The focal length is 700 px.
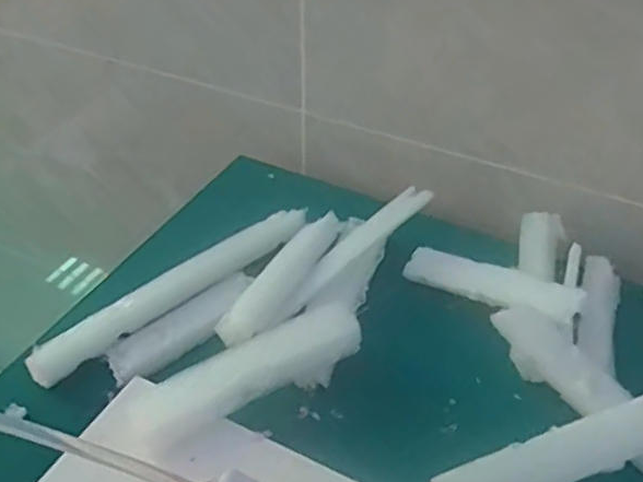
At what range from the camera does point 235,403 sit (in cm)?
45.6

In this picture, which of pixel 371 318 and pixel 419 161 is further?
pixel 419 161

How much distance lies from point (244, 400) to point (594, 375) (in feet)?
0.76

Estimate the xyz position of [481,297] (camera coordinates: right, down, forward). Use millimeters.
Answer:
(122, 43, 526)

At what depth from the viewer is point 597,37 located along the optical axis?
20.64 inches

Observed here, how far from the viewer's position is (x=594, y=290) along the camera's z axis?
1.769ft

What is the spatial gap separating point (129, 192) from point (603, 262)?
1335mm

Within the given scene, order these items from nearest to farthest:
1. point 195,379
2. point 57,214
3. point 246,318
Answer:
point 195,379, point 246,318, point 57,214

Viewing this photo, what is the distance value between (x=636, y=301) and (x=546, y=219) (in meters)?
0.10

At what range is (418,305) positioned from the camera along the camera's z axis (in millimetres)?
559

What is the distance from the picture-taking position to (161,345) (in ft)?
1.68

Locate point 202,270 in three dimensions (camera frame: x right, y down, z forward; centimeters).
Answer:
(-9.5, 2.3, 56.2)

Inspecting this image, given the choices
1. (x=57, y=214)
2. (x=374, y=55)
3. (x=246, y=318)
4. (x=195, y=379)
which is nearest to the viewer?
(x=195, y=379)

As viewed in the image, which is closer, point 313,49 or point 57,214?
point 313,49

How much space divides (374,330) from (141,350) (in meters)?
0.17

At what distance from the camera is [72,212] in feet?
5.49

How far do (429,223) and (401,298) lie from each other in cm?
9.3

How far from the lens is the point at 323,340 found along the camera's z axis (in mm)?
477

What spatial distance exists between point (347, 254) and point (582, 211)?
0.721 ft

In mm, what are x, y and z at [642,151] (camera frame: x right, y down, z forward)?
(263, -73, 560)

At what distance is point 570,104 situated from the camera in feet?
1.86

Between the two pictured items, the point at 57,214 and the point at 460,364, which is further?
the point at 57,214

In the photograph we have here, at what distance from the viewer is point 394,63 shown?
0.64m
